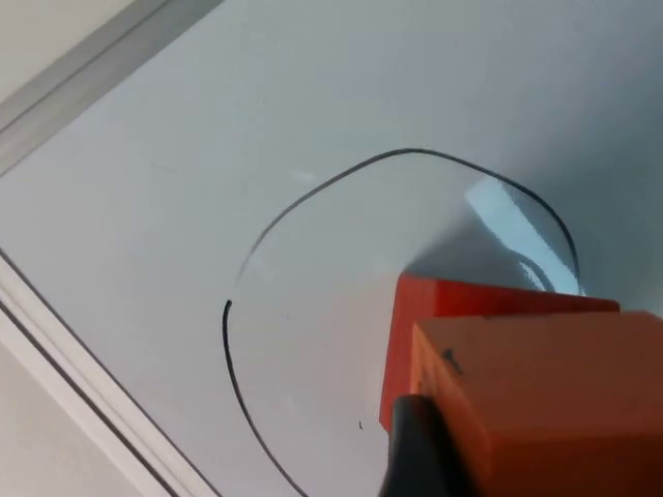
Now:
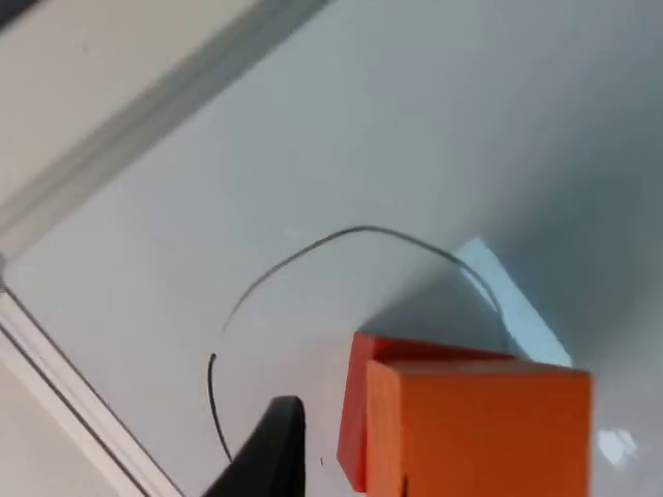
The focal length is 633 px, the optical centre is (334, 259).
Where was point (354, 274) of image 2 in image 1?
[396, 206]
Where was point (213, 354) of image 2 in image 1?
[229, 301]
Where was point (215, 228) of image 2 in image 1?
[227, 150]
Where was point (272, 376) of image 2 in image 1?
[300, 328]
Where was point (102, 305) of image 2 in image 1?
[91, 247]
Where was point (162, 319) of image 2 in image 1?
[165, 262]
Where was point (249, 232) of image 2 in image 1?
[267, 155]
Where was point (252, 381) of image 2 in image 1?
[275, 335]
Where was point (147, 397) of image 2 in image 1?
[151, 355]
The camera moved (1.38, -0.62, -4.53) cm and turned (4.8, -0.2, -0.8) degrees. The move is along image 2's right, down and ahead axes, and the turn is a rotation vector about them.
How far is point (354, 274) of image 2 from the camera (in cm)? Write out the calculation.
In image 1: (396, 206)
Lens distortion: small
Corrected for the turn = (396, 206) rotated by (-4.8, 0.2, 0.8) degrees = (398, 260)
Disparity in x = 398 - 354 = 44 px
Pixels from centre = 398 - 334 = 64 px
Depth = (focal length * move right - pixels from centre * move ahead) / disparity = (633 * 1.38 - 64 * (-4.53)) / 44 = (873.54 - (-289.92)) / 44 = 1163.46 / 44 = 26.4 cm
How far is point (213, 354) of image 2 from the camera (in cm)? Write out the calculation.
In image 1: (229, 301)
Lens distortion: small
Corrected for the turn = (229, 301) rotated by (-4.8, 0.2, 0.8) degrees = (229, 353)
Disparity in x = 229 - 213 = 16 px
Pixels from centre = 229 - 334 = -105 px
Depth = (focal length * move right - pixels from centre * move ahead) / disparity = (633 * 1.38 - (-105) * (-4.53)) / 16 = (873.54 - 475.65) / 16 = 397.89 / 16 = 24.9 cm
